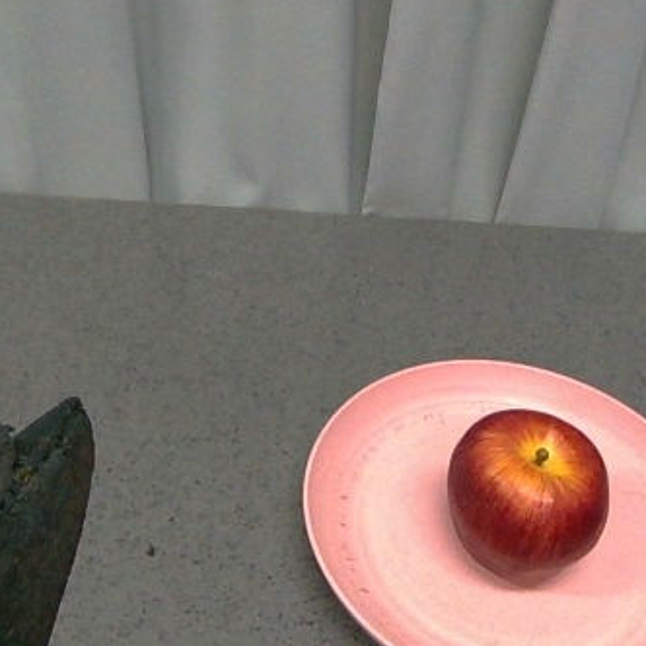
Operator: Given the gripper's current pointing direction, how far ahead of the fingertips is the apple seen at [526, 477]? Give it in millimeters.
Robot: 196 millimeters
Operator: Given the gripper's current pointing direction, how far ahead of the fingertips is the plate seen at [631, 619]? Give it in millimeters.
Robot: 173 millimeters
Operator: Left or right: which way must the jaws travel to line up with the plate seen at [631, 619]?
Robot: right
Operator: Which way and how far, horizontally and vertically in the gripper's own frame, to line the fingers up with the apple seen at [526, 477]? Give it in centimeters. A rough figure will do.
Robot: 8 centimeters right, then 20 centimeters down
